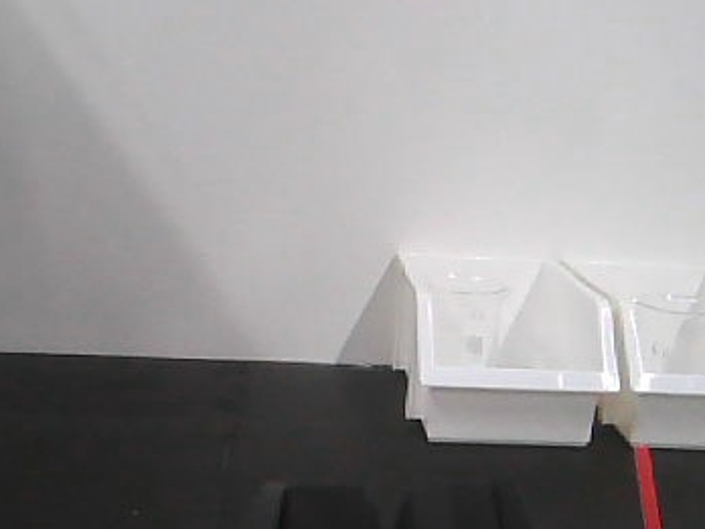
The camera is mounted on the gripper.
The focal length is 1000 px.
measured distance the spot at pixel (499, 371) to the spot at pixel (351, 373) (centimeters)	21.1
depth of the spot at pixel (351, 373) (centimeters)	92.2
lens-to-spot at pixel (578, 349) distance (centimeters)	79.8
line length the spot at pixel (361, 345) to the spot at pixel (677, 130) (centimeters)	36.2
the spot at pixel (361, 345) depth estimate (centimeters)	96.2
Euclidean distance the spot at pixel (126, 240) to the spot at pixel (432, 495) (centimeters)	85.1
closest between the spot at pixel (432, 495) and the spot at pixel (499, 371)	spot at pixel (432, 495)
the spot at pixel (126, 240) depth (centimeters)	92.8
